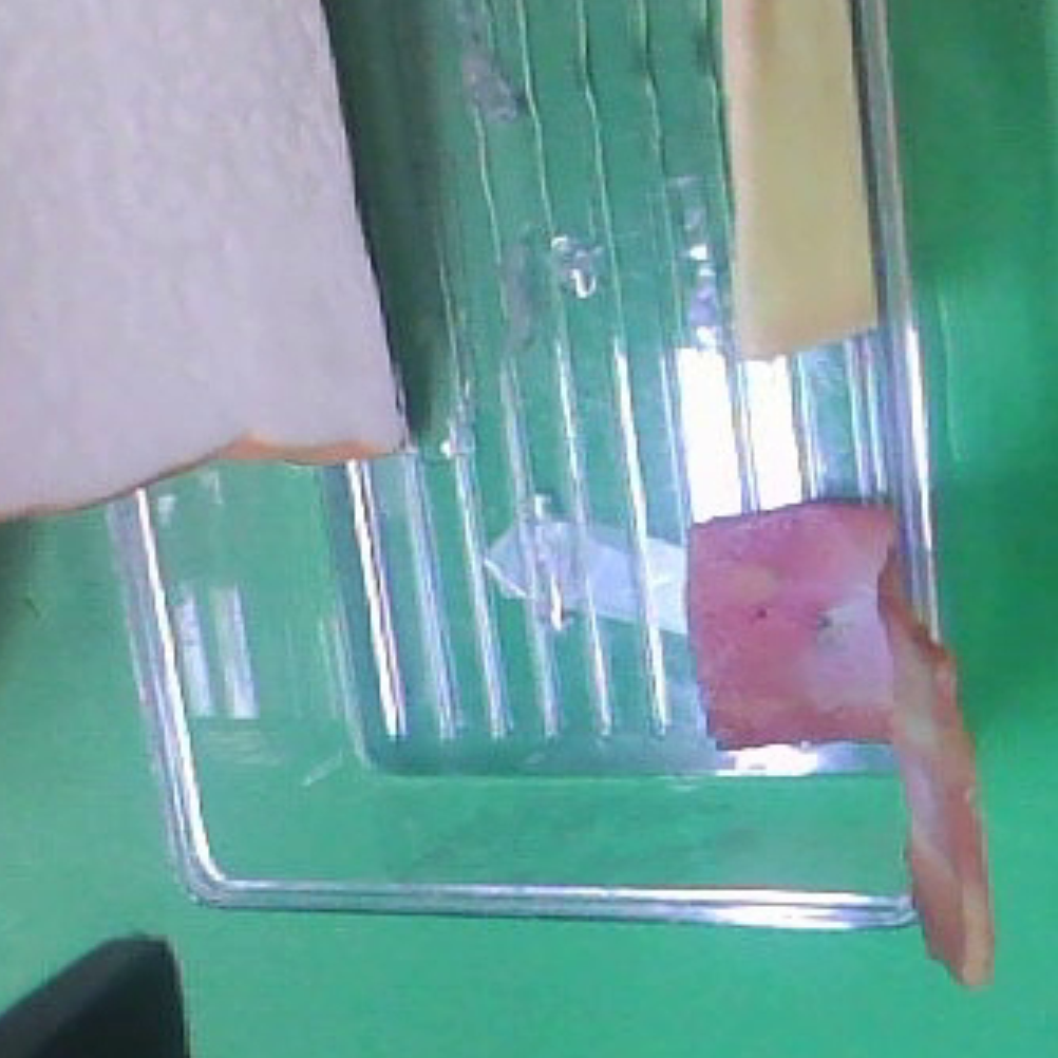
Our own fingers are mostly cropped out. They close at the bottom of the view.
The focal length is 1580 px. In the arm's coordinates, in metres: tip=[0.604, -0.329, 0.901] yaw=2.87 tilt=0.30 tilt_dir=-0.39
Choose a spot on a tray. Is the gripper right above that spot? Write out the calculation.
Tray: pixel (416, 679)
Spot straight below the gripper: (906, 664)
Offset right in the picture ~ -0.106 m
Offset up in the picture ~ -0.041 m
Picture right, in the arm's axes = (cos(yaw), sin(yaw)) = (cos(2.87), sin(2.87)) = (-0.963, 0.268)
Picture up, in the arm's axes = (-sin(yaw), cos(yaw)) = (-0.268, -0.963)
Move = offset right * picture right + offset up * picture up = -0.106 * (-0.963, 0.268) + (-0.041) * (-0.268, -0.963) = (0.113, 0.011) m
New position = tip + move = (0.604, -0.329) + (0.113, 0.011) = (0.717, -0.318) m
Distance to move = sqrt(0.113**2 + 0.011**2) = 0.114 m
Lined up (within 0.02 m)? 0.114 >= 0.02, so no
